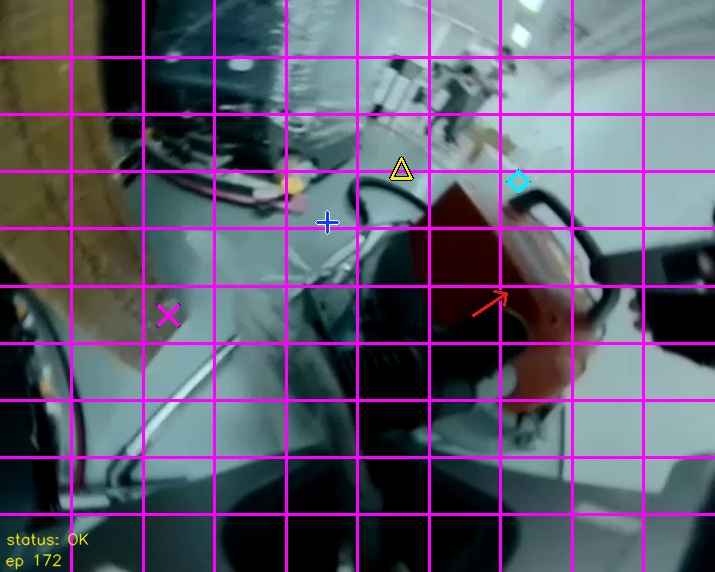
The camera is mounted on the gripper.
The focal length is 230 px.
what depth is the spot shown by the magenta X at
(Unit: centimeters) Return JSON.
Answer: {"value_cm": 37.2}
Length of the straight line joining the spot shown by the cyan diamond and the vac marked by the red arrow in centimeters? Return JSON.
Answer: {"value_cm": 285.7}
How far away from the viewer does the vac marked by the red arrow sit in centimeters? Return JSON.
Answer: {"value_cm": 11.7}
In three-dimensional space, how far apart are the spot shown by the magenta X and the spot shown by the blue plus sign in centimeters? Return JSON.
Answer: {"value_cm": 53.2}
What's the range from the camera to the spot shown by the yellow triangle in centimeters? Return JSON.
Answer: {"value_cm": 123.9}
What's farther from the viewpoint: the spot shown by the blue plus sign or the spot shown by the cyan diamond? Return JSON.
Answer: {"value": "spot shown by the cyan diamond"}
